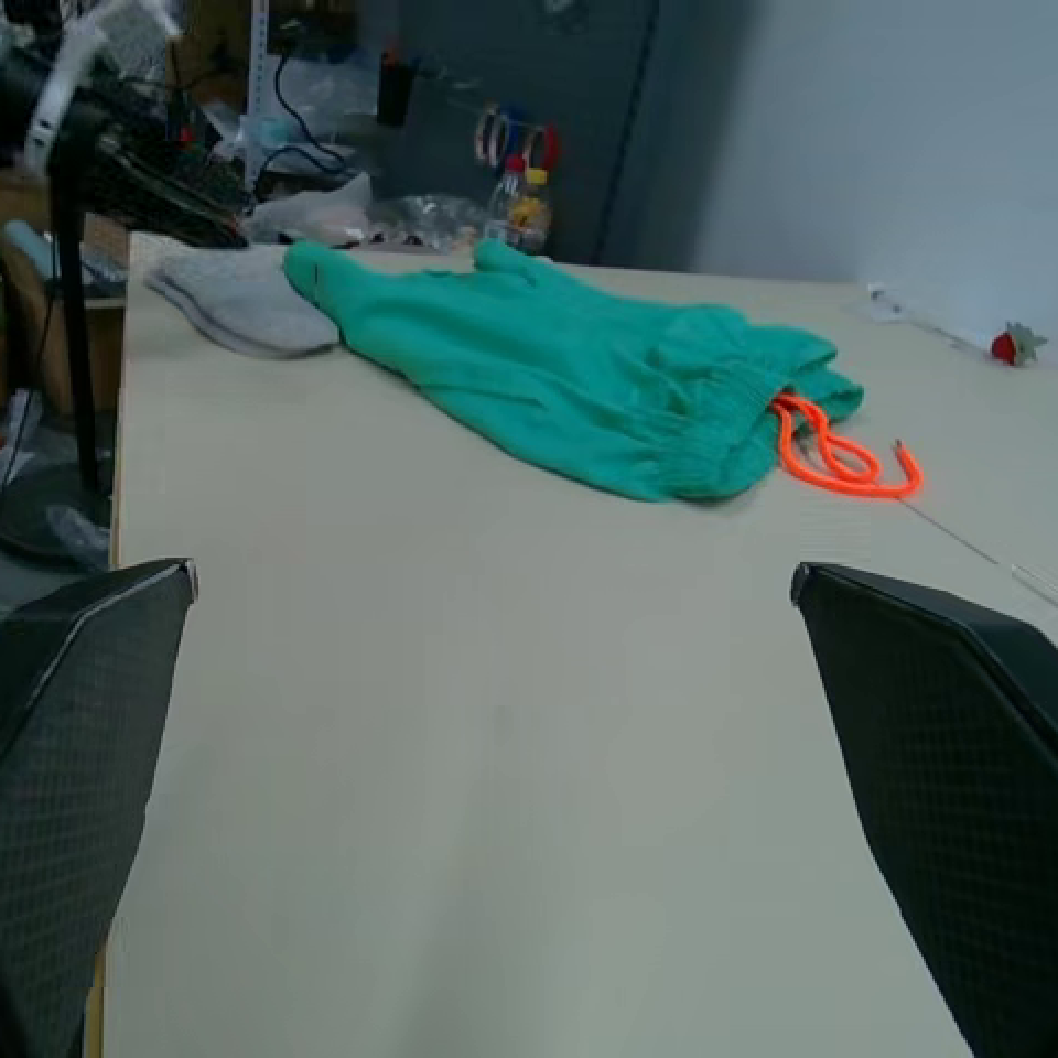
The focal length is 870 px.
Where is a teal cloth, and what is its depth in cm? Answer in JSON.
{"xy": [635, 397], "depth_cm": 49.4}
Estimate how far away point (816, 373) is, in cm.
55.4
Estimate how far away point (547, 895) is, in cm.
20.3
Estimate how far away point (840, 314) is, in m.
0.820
